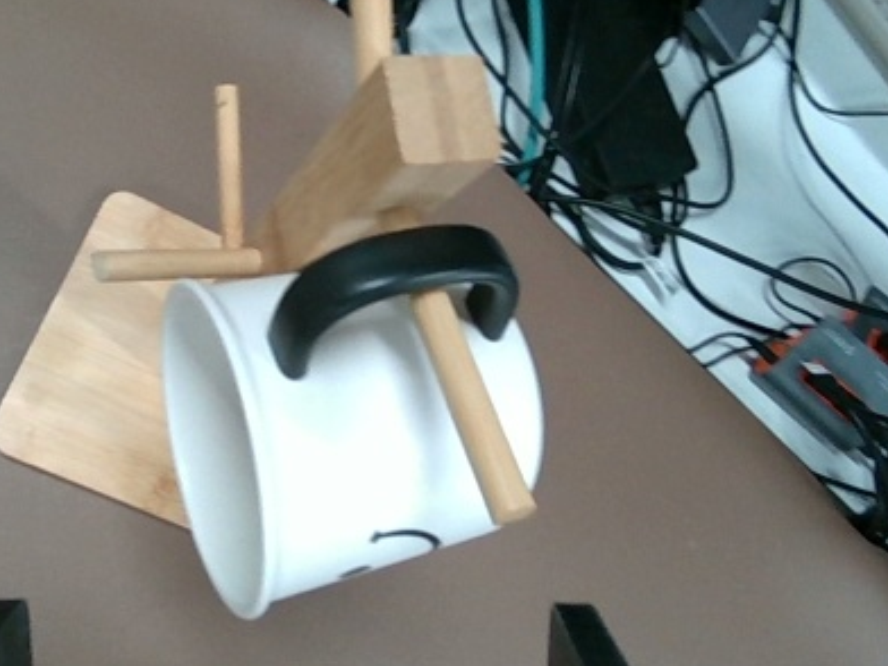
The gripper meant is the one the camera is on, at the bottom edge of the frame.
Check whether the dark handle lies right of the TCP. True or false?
true
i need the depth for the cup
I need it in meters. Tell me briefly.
Roughly 0.213 m from the viewpoint.
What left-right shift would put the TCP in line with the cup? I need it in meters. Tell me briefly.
Approximately 0.006 m right.
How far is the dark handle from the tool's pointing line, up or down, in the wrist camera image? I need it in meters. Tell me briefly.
Target offset 0.073 m up.
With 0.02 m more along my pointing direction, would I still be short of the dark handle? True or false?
true
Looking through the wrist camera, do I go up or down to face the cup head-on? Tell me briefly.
Up, toward the cup.
